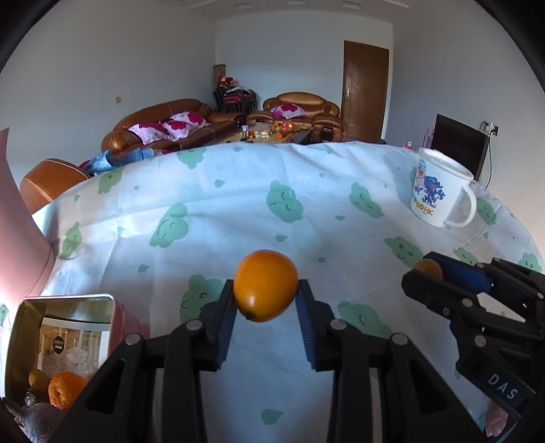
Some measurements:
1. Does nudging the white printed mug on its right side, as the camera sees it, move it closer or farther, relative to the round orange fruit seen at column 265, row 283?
closer
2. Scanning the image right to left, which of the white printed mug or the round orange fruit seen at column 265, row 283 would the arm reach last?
the round orange fruit
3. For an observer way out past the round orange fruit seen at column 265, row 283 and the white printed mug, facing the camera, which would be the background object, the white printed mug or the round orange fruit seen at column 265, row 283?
the round orange fruit
